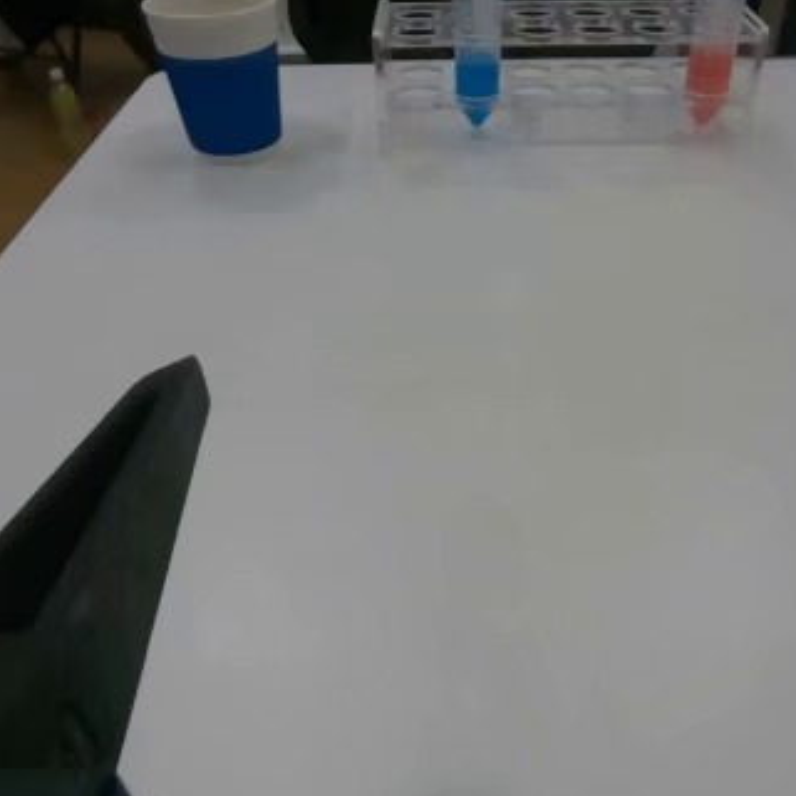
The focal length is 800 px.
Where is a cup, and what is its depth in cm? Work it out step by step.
Position in the image: (214, 45)
Edge pixels: (164, 70), (276, 66)
Apparent size = √((276 − 164)² + (70 − 66)²) = 112 px
Physical size ≈ 6.4 cm
Depth = focal length × physical size ÷ apparent size = 800 × 6.4 ÷ 112 = 45.7 cm
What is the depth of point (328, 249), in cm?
42.6
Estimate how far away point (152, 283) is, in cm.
40.3
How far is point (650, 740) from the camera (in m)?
0.228
